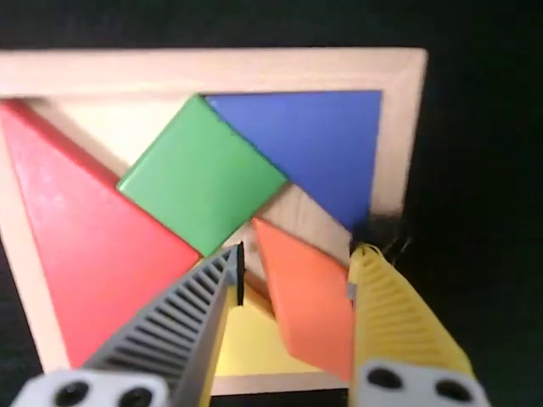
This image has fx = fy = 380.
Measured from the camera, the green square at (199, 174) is 11.1 centimetres away.
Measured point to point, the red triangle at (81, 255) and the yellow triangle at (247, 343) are 6.4 centimetres apart.
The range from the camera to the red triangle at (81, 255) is 11.8 centimetres.
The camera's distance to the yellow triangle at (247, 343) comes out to 13.9 centimetres.
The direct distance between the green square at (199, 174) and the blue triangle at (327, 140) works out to 3.8 centimetres.
